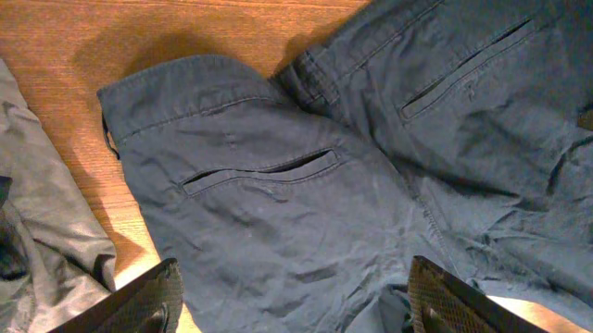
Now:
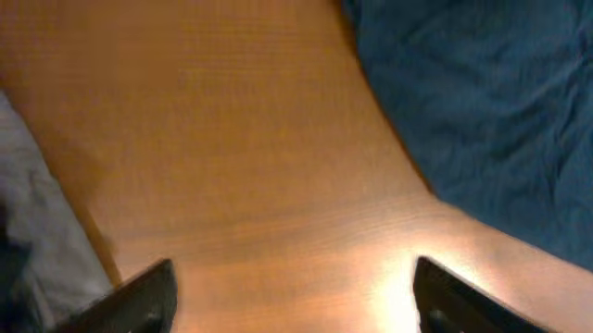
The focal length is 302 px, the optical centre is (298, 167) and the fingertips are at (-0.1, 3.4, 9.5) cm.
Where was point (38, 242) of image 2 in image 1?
[19, 178]
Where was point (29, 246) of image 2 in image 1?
[7, 178]
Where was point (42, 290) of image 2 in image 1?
[26, 228]
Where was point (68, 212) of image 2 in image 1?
[50, 148]
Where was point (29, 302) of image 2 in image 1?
[13, 239]
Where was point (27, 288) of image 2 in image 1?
[11, 221]
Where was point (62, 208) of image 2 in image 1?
[42, 142]
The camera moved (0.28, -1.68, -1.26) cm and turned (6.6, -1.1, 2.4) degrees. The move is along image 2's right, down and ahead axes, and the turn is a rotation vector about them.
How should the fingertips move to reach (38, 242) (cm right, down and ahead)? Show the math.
Same point in image 1: (19, 178)
Lens distortion: small
Without the rotation = (19, 178) rotated by (-6.6, 1.1, -2.4) degrees = (27, 224)
Parallax in y = 224 - 242 = -18 px
Pixels from centre = 224 - 167 = 57 px
Depth = (focal length × move down - pixels from centre × move ahead) / parallax = (302 × (-1.68) - 57 × (-1.26)) / (-18) = (-507.36 - (-71.82)) / (-18) = -435.54 / (-18) = 24.2 cm
Right of the camera ≈ -21.1 cm
Down from the camera ≈ 6.2 cm
Offset = (right, down, depth) - fingertips = (-21.1, 6.2, 24.2) - (-0.1, 3.4, 9.5) = (-21.0, 2.8, 14.7) cm
Between the fingers? no
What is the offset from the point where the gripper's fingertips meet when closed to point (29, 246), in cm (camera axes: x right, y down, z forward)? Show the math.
Same point in image 1: (7, 178)
Lens distortion: small
Without the rotation = (7, 178) rotated by (-6.6, 1.1, -2.4) degrees = (16, 225)
Parallax in y = 225 - 246 = -21 px
Pixels from centre = 225 - 167 = 58 px
Depth = (focal length × move down - pixels from centre × move ahead) / parallax = (302 × (-1.68) - 58 × (-1.26)) / (-21) = (-507.36 - (-73.08)) / (-21) = -434.28 / (-21) = 20.7 cm
Right of the camera ≈ -18.7 cm
Down from the camera ≈ 5.5 cm
Offset = (right, down, depth) - fingertips = (-18.7, 5.5, 20.7) - (-0.1, 3.4, 9.5) = (-18.6, 2.1, 11.2) cm
Between the fingers? no
